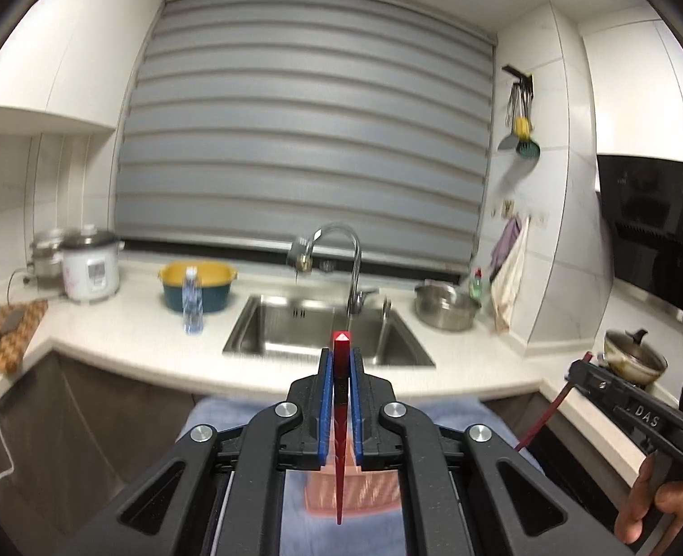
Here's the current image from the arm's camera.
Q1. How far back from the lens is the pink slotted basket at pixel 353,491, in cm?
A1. Approximately 29.9 cm.

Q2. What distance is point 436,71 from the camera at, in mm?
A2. Approximately 943 mm.

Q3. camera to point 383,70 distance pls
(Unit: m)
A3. Approximately 0.926 m.

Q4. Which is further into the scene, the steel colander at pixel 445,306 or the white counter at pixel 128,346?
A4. The steel colander.

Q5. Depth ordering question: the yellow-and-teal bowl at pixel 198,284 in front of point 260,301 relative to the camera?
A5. Yes.

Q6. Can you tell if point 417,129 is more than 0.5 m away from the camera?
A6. Yes.

